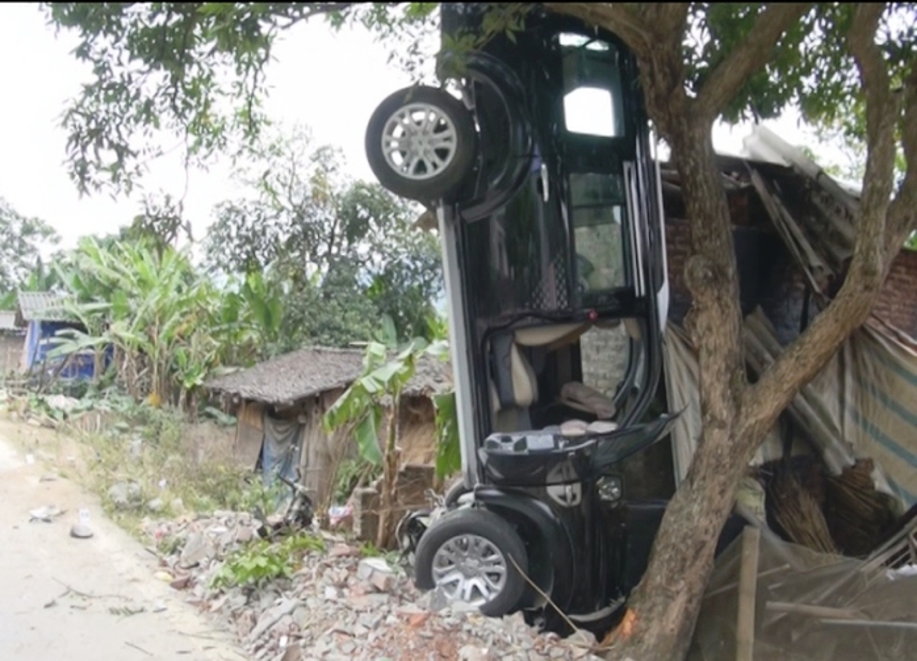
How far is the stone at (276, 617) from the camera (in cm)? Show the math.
Edge pixels: (248, 637), (296, 599)
Physical size ~ 43.1 cm
Size in the image = sqrt((296 - 248)**2 + (637 - 599)**2) = 61 px
Focal length ~ 850 px
Distance = focal length * physical size / size in the image = 850 * 43.1 / 61 = 600.6 cm
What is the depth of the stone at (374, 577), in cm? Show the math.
Edge pixels: (356, 574), (396, 574)
Physical size ~ 30.4 cm
Size in the image = 396 - 356 = 40 px
Distance = focal length * physical size / size in the image = 850 * 30.4 / 40 = 646.0 cm
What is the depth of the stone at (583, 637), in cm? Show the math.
Edge pixels: (566, 638), (598, 644)
Physical size ~ 21.2 cm
Size in the image = sqrt((598 - 566)**2 + (644 - 638)**2) = 33 px
Distance = focal length * physical size / size in the image = 850 * 21.2 / 33 = 546.1 cm
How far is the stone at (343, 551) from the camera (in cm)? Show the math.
Edge pixels: (329, 551), (358, 551)
Physical size ~ 25.2 cm
Size in the image = 358 - 329 = 29 px
Distance = focal length * physical size / size in the image = 850 * 25.2 / 29 = 738.6 cm
